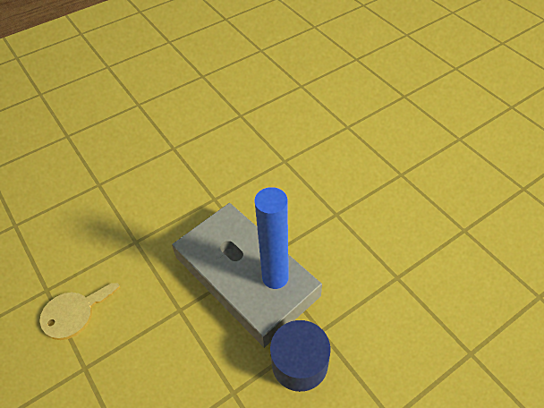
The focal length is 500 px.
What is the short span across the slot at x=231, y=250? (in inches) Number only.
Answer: 0.3
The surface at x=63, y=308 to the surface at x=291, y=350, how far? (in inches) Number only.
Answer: 5.2
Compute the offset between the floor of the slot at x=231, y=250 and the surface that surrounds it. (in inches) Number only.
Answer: 0.3
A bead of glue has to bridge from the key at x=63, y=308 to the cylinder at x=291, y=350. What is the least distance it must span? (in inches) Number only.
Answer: 3.8
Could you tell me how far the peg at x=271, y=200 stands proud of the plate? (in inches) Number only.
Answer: 2.7
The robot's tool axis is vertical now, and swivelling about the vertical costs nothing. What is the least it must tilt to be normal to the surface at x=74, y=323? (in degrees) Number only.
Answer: 0
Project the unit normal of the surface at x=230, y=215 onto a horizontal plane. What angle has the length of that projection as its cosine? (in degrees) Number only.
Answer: 90
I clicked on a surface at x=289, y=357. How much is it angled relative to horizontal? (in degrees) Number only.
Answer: 0
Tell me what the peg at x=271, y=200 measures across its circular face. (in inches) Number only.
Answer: 0.6
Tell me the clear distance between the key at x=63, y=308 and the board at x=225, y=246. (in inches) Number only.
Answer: 1.4
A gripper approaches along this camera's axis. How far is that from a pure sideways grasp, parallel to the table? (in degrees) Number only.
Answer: 53
